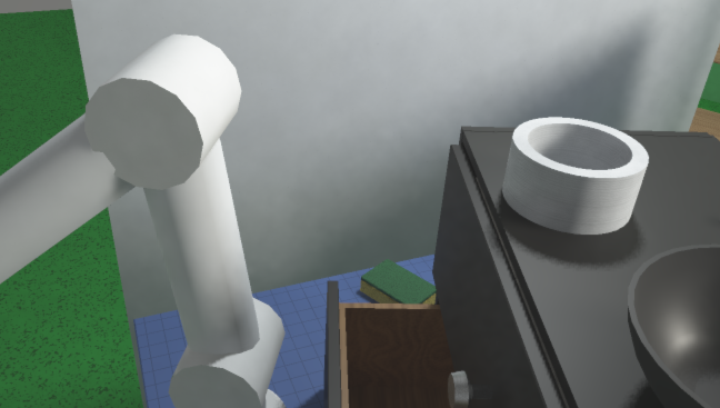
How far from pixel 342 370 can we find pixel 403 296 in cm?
27.7

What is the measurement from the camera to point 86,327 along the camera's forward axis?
6.045 feet

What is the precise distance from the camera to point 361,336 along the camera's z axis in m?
0.73

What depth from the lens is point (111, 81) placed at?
0.44 metres

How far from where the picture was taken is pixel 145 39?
33.63 inches

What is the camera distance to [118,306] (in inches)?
75.75

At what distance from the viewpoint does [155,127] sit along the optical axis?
0.45 metres

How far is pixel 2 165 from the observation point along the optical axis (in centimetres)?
257.7

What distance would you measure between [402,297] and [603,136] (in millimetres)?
439

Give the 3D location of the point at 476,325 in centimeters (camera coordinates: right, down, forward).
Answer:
(9.0, 9.4, 50.6)

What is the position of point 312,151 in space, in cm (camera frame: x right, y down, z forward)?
(-7.9, -8.7, 105.6)

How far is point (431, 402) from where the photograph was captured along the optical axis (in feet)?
2.50

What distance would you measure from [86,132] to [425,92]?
0.71 metres

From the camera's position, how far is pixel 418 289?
35.72 inches

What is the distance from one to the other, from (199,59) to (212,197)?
0.362 ft

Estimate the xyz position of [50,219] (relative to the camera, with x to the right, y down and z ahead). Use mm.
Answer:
(-238, 12, 483)
